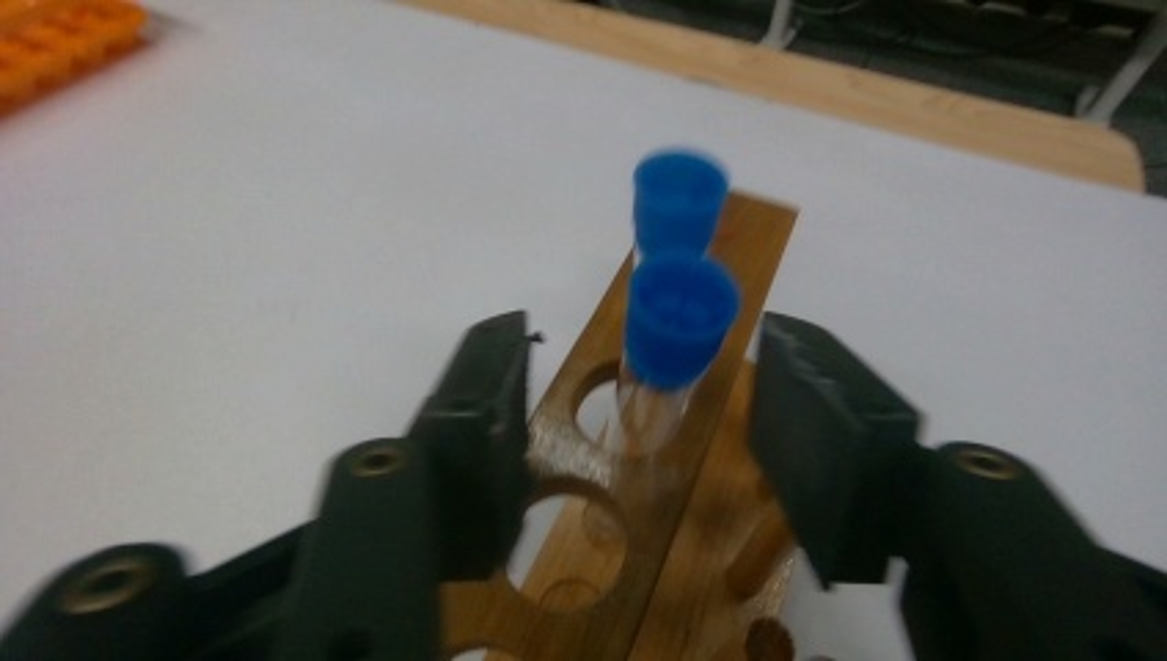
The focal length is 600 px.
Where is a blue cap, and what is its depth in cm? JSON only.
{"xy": [683, 293], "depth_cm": 8.3}
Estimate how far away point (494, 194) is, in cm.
29.2
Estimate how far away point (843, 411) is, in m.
0.07
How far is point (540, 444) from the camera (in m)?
0.11
